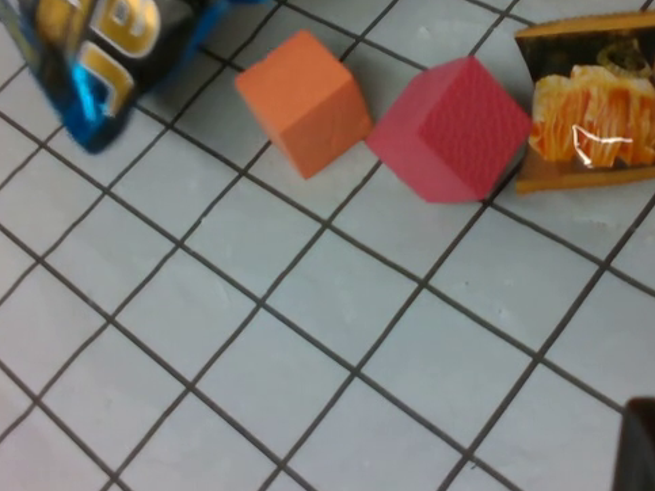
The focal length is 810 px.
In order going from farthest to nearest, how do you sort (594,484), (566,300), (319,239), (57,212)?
(57,212)
(319,239)
(566,300)
(594,484)

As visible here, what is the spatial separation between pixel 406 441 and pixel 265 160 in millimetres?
128

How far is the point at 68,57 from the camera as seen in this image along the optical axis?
31.8cm

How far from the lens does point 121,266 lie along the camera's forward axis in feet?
1.058

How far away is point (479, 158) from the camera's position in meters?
0.267

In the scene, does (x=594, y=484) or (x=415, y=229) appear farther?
(x=415, y=229)

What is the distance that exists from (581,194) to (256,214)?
12.1 cm

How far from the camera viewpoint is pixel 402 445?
261 mm

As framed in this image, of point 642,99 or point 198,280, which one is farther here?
point 198,280

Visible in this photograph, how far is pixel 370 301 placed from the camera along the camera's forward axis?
0.286 meters

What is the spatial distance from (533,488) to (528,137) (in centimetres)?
11.5

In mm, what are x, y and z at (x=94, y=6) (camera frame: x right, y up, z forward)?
(-87, 90, 308)

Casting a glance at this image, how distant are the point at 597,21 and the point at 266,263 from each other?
154 mm

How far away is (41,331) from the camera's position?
0.319 m

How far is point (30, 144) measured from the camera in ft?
1.202

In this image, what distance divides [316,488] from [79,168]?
0.579ft

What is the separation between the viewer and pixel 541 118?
0.278 metres

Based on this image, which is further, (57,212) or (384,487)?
(57,212)

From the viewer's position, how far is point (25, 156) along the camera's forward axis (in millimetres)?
364

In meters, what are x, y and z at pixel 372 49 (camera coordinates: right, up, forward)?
(0.019, 0.082, 0.340)

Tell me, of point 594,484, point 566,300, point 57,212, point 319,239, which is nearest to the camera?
point 594,484

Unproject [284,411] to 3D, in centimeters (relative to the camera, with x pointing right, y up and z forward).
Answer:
(-1.5, -5.6, 27.6)

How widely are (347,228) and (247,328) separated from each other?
5.2 centimetres
